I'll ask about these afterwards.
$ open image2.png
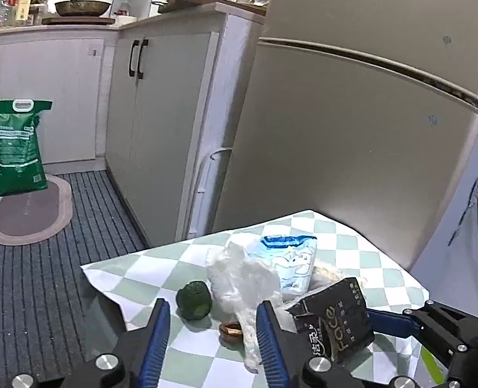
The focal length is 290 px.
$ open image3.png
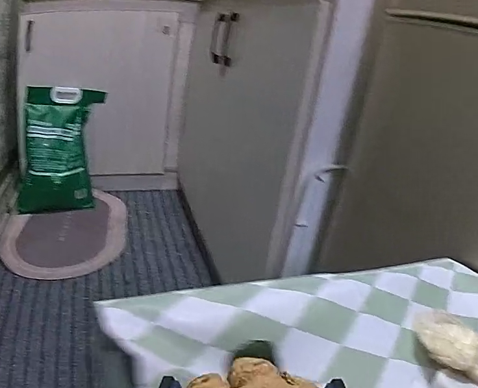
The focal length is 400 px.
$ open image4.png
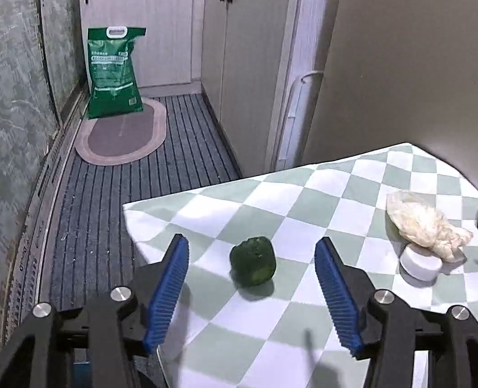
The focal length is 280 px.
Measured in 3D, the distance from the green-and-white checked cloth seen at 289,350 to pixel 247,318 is 3 centimetres.
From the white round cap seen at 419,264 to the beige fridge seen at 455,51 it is 23 centimetres.
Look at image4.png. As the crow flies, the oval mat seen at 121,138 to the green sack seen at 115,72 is 32 centimetres.
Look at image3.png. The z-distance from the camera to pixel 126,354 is 16 centimetres.
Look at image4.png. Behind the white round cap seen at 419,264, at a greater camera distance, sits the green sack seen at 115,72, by 90 centimetres.
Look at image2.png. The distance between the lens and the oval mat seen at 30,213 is 91 centimetres.
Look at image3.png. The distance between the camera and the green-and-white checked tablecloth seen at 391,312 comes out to 24 centimetres.
